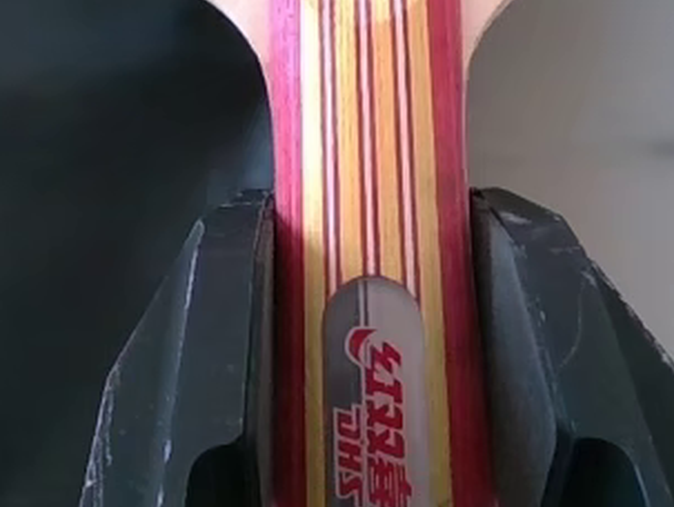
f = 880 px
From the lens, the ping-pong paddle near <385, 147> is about 11cm away.
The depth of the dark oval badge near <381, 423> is 11cm.
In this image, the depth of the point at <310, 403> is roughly 11cm.
